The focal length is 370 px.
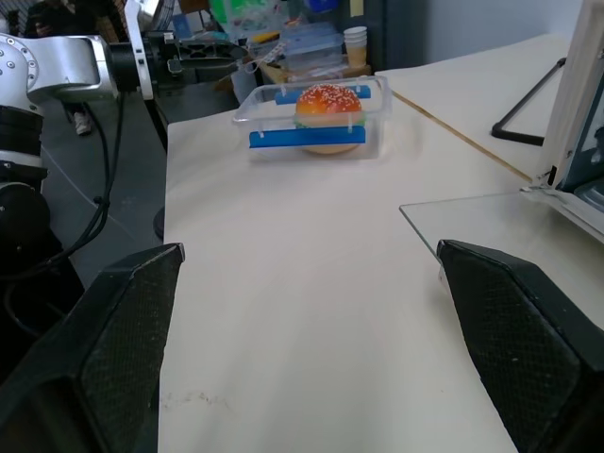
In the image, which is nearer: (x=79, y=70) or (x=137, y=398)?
(x=137, y=398)

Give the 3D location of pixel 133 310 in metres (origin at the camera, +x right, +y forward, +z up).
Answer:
(-0.031, 0.071, -0.016)

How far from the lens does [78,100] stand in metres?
0.371

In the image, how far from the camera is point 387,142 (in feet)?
1.637

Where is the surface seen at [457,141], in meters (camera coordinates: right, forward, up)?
(0.204, 0.471, 0.107)

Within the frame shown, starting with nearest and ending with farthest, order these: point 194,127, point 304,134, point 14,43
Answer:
point 14,43, point 304,134, point 194,127

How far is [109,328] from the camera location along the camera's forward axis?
0.205 feet

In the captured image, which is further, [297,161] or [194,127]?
[194,127]

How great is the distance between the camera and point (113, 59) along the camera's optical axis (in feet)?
1.227

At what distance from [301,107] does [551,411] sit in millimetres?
436

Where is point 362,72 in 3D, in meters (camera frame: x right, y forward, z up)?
(0.191, 1.075, 0.445)

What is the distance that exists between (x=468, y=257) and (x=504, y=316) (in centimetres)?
1.8

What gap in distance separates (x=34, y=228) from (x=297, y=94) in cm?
36.2

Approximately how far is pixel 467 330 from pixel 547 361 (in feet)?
0.085

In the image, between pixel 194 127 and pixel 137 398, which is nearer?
pixel 137 398

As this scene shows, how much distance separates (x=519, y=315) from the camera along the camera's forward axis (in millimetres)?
68

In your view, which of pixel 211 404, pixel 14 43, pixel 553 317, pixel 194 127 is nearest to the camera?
pixel 553 317

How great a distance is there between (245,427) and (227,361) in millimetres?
53

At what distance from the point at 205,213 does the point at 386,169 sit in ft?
0.737

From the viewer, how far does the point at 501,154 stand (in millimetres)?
427

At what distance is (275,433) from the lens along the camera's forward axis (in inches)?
9.03

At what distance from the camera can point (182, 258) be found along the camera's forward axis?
0.100m

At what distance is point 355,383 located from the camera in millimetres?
245
